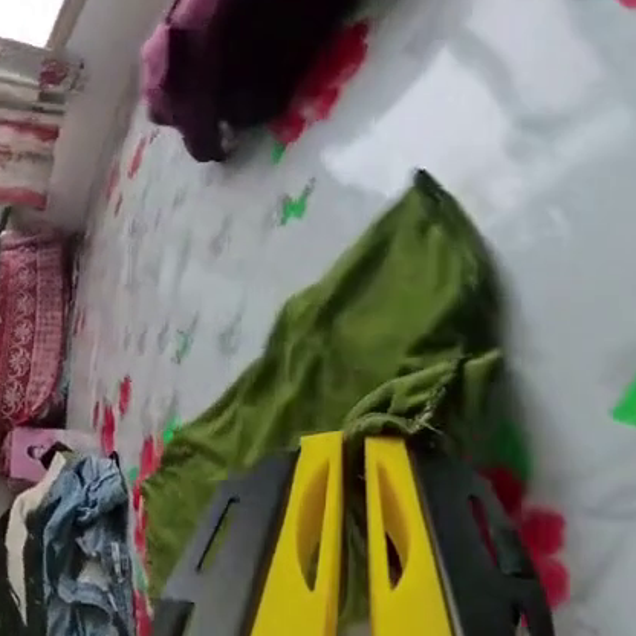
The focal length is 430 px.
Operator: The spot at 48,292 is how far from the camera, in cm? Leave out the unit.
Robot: 165.9
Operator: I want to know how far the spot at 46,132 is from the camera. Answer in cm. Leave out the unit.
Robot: 150.7
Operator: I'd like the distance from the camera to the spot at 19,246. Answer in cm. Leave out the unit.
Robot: 171.8
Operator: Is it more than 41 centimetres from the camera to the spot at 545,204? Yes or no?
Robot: no
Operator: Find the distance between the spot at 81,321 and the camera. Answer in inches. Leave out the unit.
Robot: 56.1
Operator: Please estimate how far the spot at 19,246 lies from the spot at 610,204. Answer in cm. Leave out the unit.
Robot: 215.7
